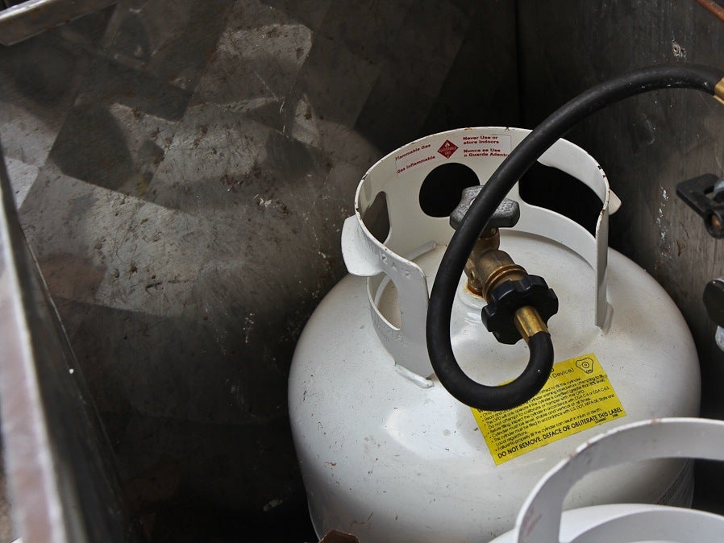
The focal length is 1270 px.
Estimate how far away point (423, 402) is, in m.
0.958
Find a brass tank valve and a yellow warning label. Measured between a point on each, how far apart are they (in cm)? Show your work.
Brass tank valve: pixel (504, 277), depth ~ 92.9 cm
Yellow warning label: pixel (553, 410), depth ~ 94.4 cm
Difference across the image ~ 10.5 cm
Depth difference = 94.4 - 92.9 = 1.5 cm
Total distance = sqrt(difference across the image**2 + depth difference**2) = sqrt(10.5**2 + 1.5**2) = 10.6 cm
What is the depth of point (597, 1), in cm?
106.1
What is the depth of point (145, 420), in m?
1.110
